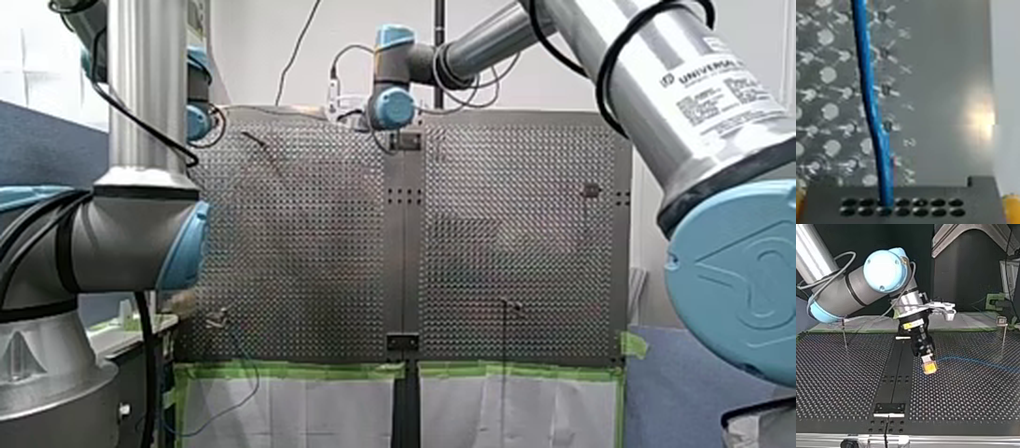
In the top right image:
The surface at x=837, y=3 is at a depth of 31.4 centimetres.
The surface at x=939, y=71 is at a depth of 32.4 centimetres.
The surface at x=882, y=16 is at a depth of 31.9 centimetres.
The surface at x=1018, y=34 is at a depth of 34.1 centimetres.
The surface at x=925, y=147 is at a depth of 32.5 centimetres.
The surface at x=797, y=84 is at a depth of 31.3 centimetres.
